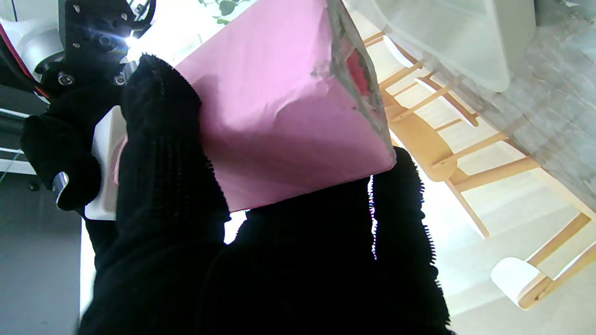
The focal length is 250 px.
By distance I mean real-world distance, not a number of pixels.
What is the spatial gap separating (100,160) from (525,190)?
479 mm

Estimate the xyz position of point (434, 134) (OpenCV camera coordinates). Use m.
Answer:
(0.243, -0.062, 0.429)

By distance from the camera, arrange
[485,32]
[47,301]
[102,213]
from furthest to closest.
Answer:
[47,301] > [485,32] > [102,213]

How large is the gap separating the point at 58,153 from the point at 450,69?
495mm

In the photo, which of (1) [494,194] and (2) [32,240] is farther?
(2) [32,240]

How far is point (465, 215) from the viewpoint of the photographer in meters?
0.35

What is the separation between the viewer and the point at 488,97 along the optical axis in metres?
0.34

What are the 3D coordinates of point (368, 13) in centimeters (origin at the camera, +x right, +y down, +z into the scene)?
(18.0, -36.9, 59.3)

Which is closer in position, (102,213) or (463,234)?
(102,213)

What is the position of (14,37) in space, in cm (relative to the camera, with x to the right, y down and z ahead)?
(-20.5, -9.8, 18.2)

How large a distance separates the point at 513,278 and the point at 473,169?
0.15 meters

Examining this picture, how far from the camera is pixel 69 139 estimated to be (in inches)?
6.51

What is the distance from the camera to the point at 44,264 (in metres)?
2.02

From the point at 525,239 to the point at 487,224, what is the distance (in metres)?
0.04

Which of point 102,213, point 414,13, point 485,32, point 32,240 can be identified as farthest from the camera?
point 32,240

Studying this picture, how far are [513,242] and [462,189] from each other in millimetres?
88

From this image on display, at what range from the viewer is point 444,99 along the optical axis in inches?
17.83

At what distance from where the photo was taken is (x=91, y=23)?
0.16 metres

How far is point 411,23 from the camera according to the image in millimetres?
303

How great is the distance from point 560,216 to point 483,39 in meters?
0.26

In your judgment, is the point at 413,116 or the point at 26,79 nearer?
the point at 26,79

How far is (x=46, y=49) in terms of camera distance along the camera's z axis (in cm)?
17.7

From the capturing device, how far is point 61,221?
2.29 metres
